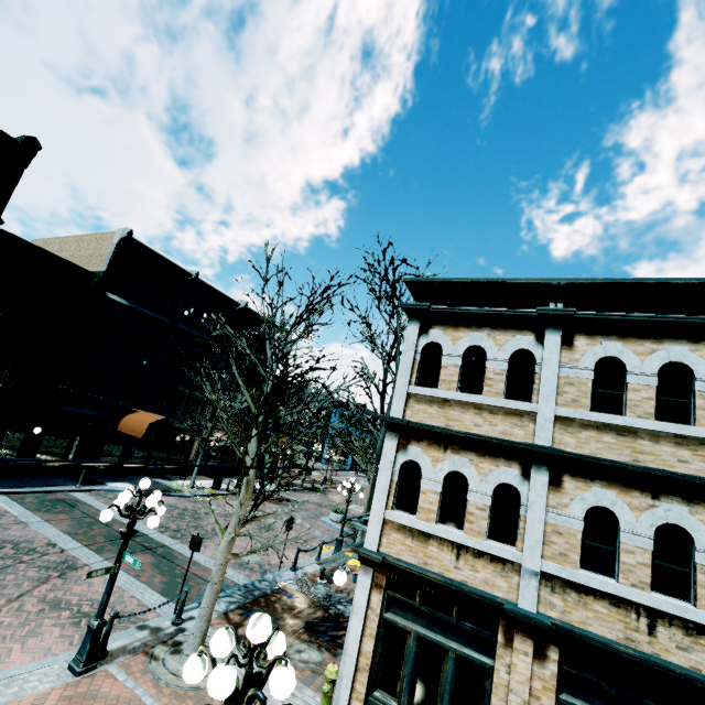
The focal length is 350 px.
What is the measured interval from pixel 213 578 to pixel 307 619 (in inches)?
169

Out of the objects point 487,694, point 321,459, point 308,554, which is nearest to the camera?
point 487,694

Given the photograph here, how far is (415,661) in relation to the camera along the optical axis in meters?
6.86

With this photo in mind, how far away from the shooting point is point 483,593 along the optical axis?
6477 mm

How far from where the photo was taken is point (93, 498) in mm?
17531

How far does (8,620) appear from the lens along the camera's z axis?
318 inches

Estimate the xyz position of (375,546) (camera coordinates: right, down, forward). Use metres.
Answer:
(0.48, 4.13, 7.48)

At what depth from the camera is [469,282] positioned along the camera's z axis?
8.20m

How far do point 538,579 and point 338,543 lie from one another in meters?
12.5

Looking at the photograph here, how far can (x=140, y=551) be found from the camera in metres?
13.0

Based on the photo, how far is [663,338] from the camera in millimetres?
6648

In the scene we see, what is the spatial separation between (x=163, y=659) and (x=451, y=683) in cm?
617

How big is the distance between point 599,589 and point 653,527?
139cm

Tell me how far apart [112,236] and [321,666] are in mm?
24085

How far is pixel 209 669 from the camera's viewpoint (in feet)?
25.7

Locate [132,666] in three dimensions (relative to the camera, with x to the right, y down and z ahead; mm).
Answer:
(-4642, 6643, 7445)

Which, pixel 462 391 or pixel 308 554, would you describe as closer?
pixel 462 391

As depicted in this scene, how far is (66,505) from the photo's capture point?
15867 millimetres

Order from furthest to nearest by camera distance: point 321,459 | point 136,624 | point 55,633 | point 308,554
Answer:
point 321,459 > point 308,554 > point 136,624 > point 55,633

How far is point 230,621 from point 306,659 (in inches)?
95.6

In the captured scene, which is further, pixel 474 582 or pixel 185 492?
pixel 185 492

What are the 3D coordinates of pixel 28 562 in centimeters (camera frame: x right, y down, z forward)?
(-976, 632, 1061)
